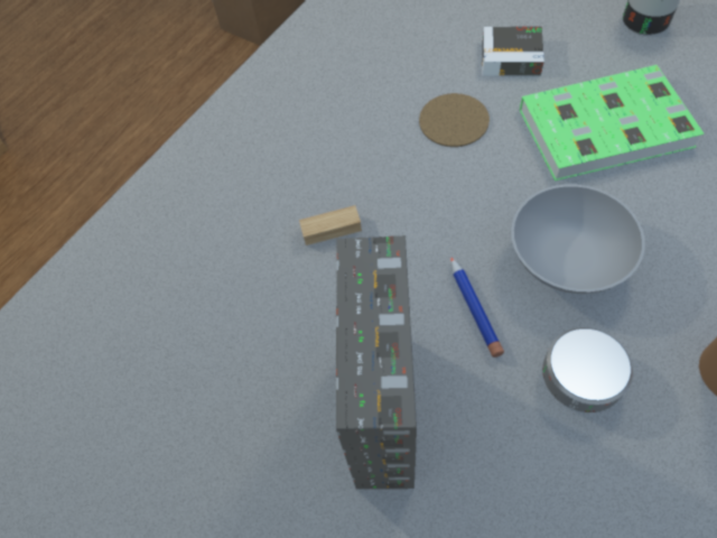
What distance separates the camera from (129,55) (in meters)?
1.932

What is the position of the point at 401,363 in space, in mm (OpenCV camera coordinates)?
(33, 73, 503)

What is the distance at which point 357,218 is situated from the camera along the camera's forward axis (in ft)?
2.661

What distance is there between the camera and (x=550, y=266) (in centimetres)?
77.9

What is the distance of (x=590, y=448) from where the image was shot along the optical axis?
0.675 m

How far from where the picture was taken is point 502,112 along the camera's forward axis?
908 mm

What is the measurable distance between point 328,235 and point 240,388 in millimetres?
219

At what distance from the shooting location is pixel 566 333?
70.3cm

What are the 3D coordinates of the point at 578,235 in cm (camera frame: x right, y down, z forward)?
(26.4, -4.0, 79.7)

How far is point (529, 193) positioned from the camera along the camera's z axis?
0.838 meters

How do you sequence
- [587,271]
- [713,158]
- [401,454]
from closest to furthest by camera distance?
[401,454]
[587,271]
[713,158]

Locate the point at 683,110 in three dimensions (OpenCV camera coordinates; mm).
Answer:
(415, -203, 854)

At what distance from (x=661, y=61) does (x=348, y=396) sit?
729 millimetres

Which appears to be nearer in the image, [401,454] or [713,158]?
[401,454]

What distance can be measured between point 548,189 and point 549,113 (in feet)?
0.465

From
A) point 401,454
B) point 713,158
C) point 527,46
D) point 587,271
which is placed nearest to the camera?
point 401,454

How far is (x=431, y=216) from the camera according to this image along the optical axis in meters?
0.830

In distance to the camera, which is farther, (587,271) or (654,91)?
(654,91)

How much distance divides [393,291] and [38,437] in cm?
46.4

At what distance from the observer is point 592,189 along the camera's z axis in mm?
778

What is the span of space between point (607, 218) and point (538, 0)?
42.3cm

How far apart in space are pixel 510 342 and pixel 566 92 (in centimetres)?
36.5

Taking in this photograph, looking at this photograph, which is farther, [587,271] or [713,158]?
[713,158]
